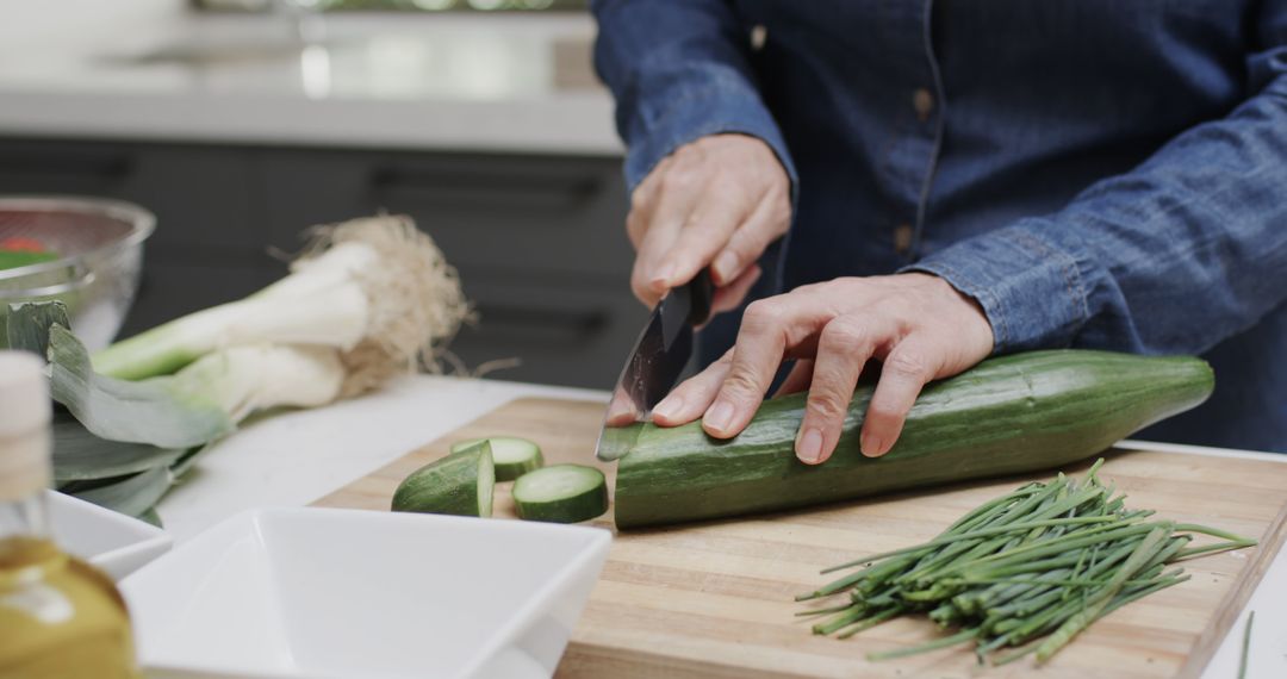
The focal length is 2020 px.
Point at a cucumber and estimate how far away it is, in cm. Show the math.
Location: (930, 442)
Edge pixels: (615, 499), (1212, 381)
Span in pixels = sqrt((1212 - 615)**2 + (499 - 381)**2) = 609 px
Real span ~ 29.2 cm
Depth = focal length * real span / span in pixels = 2020 * 29.2 / 609 = 96.9 cm
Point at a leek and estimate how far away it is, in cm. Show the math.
Location: (324, 307)
Edge pixels: (93, 359), (459, 281)
Span in pixels = sqrt((459 - 93)**2 + (359 - 281)**2) = 374 px
Real span ~ 21.6 cm
Depth = focal length * real span / span in pixels = 2020 * 21.6 / 374 = 116.7 cm
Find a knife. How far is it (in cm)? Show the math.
Location: (654, 365)
Edge pixels: (602, 459), (706, 269)
Span in pixels = sqrt((706 - 602)**2 + (459 - 269)**2) = 217 px
Real span ~ 10.9 cm
Depth = focal length * real span / span in pixels = 2020 * 10.9 / 217 = 101.5 cm
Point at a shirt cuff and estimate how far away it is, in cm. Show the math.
Location: (1019, 284)
Edge pixels: (934, 253), (1089, 313)
Span in pixels = sqrt((1089 - 934)**2 + (313 - 253)**2) = 166 px
Real span ~ 8.4 cm
Depth = focal length * real span / span in pixels = 2020 * 8.4 / 166 = 102.2 cm
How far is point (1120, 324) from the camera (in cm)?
105.0
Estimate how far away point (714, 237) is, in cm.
107.0
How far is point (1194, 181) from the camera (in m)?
1.049
